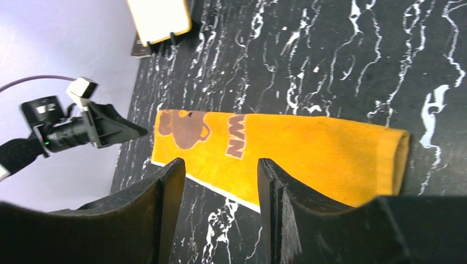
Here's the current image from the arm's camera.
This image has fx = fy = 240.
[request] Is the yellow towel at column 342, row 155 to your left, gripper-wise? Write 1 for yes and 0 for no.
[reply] 0
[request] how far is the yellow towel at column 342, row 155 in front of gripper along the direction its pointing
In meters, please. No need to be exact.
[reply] 0.05 meters
